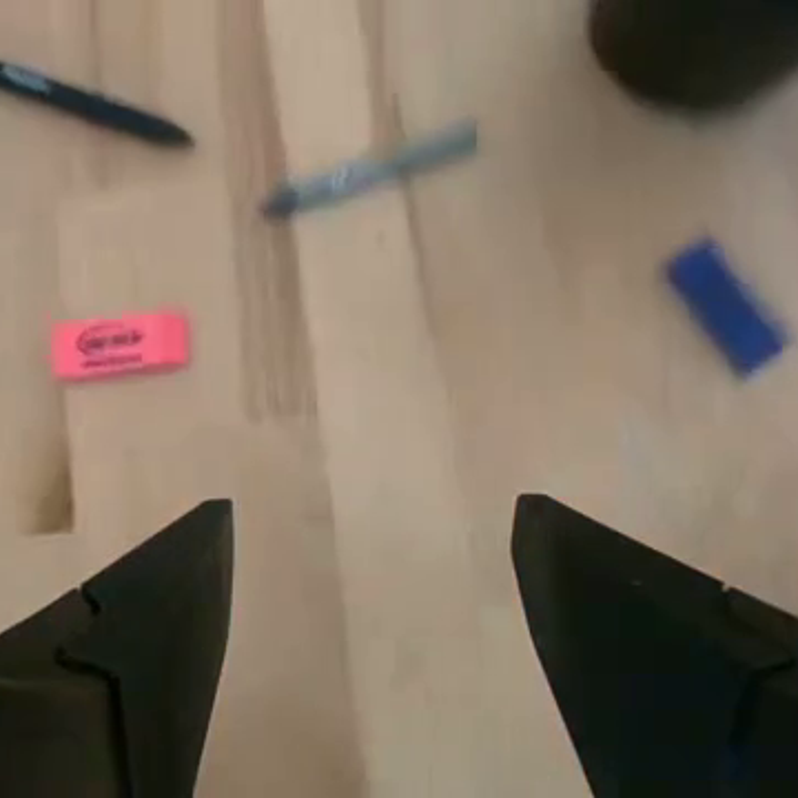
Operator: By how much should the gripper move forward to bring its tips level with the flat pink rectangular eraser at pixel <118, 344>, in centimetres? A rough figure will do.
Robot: 16 cm.
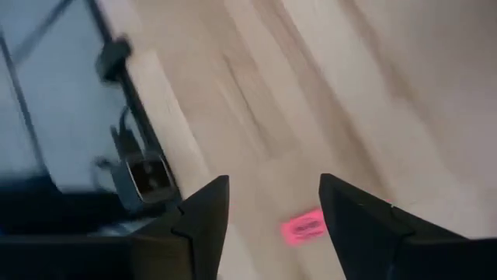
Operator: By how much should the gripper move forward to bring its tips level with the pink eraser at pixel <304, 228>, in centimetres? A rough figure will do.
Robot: 8 cm.
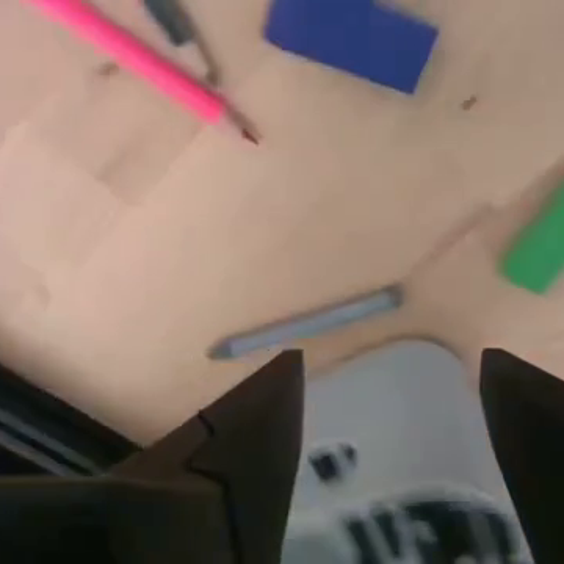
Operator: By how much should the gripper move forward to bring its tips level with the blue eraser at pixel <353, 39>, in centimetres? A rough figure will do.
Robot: 7 cm.
